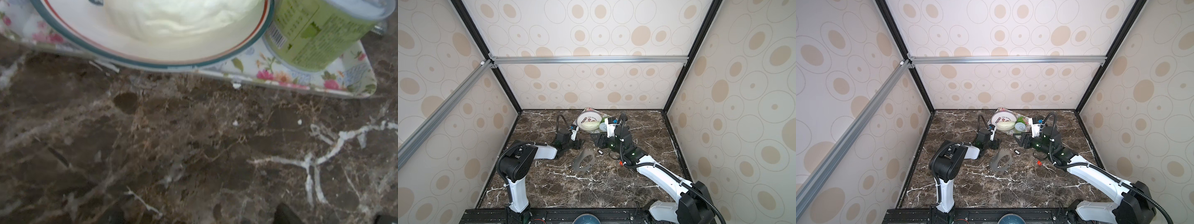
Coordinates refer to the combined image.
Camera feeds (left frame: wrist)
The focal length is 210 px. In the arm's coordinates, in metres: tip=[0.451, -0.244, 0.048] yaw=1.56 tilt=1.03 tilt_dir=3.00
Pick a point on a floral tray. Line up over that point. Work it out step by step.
Floral tray: at (350, 77)
Spot straight below the gripper: (182, 223)
Gap right in the picture ≈ 0.154 m
Gap up in the picture ≈ 0.112 m
Picture right, in the arm's axes = (cos(yaw), sin(yaw)) = (cos(1.56), sin(1.56)) = (0.011, 1.000)
Picture up, in the arm's axes = (-sin(yaw), cos(yaw)) = (-1.000, 0.011)
Move = gap right × picture right + gap up × picture up = 0.154 × (0.011, 1.000) + 0.112 × (-1.000, 0.011) = (-0.110, 0.155) m
Goal = tip + move = (0.451, -0.244) + (-0.110, 0.155) = (0.341, -0.089) m
Distance to move = √((-0.110)² + 0.155²) = 0.190 m
Lined up already (within 0.02 m)? 0.190 ≥ 0.02, so no
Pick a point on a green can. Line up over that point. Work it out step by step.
Green can: at (330, 14)
Spot straight below the gripper: (182, 223)
Gap right in the picture ≈ 0.087 m
Gap up in the picture ≈ 0.113 m
Picture right, in the arm's axes = (cos(yaw), sin(yaw)) = (cos(1.56), sin(1.56)) = (0.011, 1.000)
Picture up, in the arm's axes = (-sin(yaw), cos(yaw)) = (-1.000, 0.011)
Move = gap right × picture right + gap up × picture up = 0.087 × (0.011, 1.000) + 0.113 × (-1.000, 0.011) = (-0.112, 0.088) m
Goal = tip + move = (0.451, -0.244) + (-0.112, 0.088) = (0.339, -0.156) m
Distance to move = √((-0.112)² + 0.088²) = 0.142 m
Lined up already (within 0.02 m)? 0.142 ≥ 0.02, so no
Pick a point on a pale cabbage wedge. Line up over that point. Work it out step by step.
Pale cabbage wedge: at (184, 1)
Spot straight below the gripper: (182, 223)
Gap right in the picture ≈ -0.010 m
Gap up in the picture ≈ 0.115 m
Picture right, in the arm's axes = (cos(yaw), sin(yaw)) = (cos(1.56), sin(1.56)) = (0.011, 1.000)
Picture up, in the arm's axes = (-sin(yaw), cos(yaw)) = (-1.000, 0.011)
Move = gap right × picture right + gap up × picture up = -0.010 × (0.011, 1.000) + 0.115 × (-1.000, 0.011) = (-0.115, -0.009) m
Goal = tip + move = (0.451, -0.244) + (-0.115, -0.009) = (0.336, -0.253) m
Distance to move = √((-0.115)² + (-0.009)²) = 0.115 m
Lined up already (within 0.02 m)? 0.115 ≥ 0.02, so no
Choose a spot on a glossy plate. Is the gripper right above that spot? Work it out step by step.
Glossy plate: at (66, 14)
Spot straight below the gripper: (182, 223)
Gap right in the picture ≈ -0.087 m
Gap up in the picture ≈ 0.115 m
Picture right, in the arm's axes = (cos(yaw), sin(yaw)) = (cos(1.56), sin(1.56)) = (0.011, 1.000)
Picture up, in the arm's axes = (-sin(yaw), cos(yaw)) = (-1.000, 0.011)
Move = gap right × picture right + gap up × picture up = -0.087 × (0.011, 1.000) + 0.115 × (-1.000, 0.011) = (-0.116, -0.086) m
Goal = tip + move = (0.451, -0.244) + (-0.116, -0.086) = (0.335, -0.330) m
Distance to move = √((-0.116)² + (-0.086)²) = 0.144 m
Lined up (within 0.02 m)? 0.144 ≥ 0.02, so no
